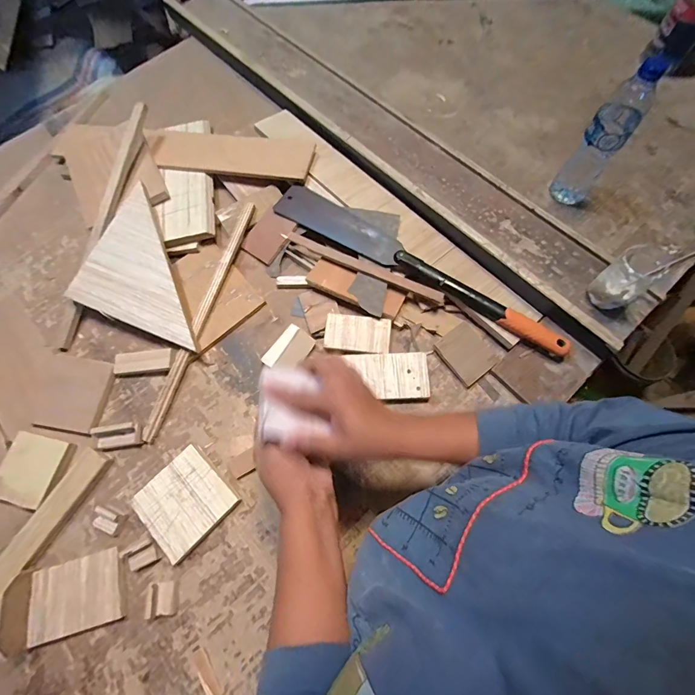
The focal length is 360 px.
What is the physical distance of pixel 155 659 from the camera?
0.47m

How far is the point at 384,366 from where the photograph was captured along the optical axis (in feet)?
1.94

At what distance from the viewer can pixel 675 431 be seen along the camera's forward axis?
266mm

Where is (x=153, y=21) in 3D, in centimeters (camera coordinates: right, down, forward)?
(-71.0, -119.2, 133.0)

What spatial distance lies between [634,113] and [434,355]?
1.613ft

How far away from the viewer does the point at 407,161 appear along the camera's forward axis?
0.74 m

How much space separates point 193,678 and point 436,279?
25.91 inches

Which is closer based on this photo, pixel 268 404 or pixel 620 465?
pixel 620 465

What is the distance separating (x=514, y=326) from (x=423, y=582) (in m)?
0.42

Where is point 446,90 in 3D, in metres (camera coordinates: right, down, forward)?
(0.222, -0.575, 0.816)

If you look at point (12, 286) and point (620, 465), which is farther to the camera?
point (12, 286)

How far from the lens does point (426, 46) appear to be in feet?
2.83

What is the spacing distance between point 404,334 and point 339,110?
1.749 ft

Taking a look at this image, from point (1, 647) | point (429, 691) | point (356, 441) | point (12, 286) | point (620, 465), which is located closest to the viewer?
point (429, 691)

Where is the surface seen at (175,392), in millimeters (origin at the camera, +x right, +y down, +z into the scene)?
(-285, 75, 604)

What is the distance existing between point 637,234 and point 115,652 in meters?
1.04

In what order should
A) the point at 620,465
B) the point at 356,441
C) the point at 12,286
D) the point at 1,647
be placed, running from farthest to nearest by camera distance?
1. the point at 12,286
2. the point at 1,647
3. the point at 356,441
4. the point at 620,465

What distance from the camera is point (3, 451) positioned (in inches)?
22.85

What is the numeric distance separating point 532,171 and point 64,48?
1683 mm

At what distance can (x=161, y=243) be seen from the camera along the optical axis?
25.58 inches

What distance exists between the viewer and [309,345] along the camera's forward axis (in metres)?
0.61

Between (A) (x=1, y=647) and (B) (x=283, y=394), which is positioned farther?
(A) (x=1, y=647)

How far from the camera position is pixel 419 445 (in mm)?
367
